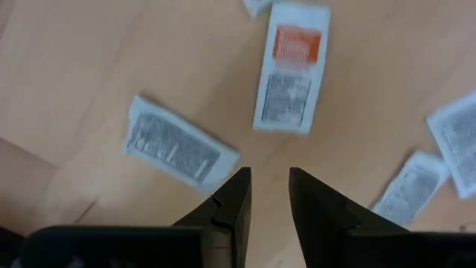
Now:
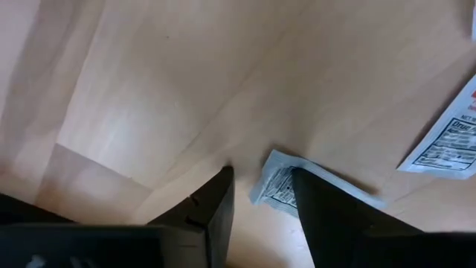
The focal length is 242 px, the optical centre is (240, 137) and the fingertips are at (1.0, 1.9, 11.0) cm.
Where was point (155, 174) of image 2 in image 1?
[58, 150]
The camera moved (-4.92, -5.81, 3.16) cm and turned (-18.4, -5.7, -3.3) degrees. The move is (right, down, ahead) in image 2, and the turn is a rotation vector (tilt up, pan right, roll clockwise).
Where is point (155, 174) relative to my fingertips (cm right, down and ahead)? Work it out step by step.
Same point in image 1: (58, 150)
Lens distortion: small
Corrected for the turn = (58, 150) rotated by (18.4, 5.7, 3.3) degrees = (89, 63)
Shift in y = 63 − 174 = -111 px
Pixels from centre = 63 − 137 = -74 px
Depth = (focal length × move down − pixels from centre × move ahead) ÷ shift = (242 × (-5.81) − (-74) × 3.16) ÷ (-111) = (-1406.02 − (-233.84)) ÷ (-111) = -1172.18 ÷ (-111) = 10.6 cm
Right of the camera = (x − centre x) × depth ÷ focal length = (155 − 240) × 10.6 ÷ 242 = -3.7 cm
Down from the camera = (y − centre y) × depth ÷ focal length = (174 − 137) × 10.6 ÷ 242 = 1.6 cm
From the fingertips = (right, down, depth) − fingertips = (-3.7, 1.6, 10.6) − (1.0, 1.9, 11.0) = (-4.7, -0.3, -0.4) cm
Between the fingers? maybe
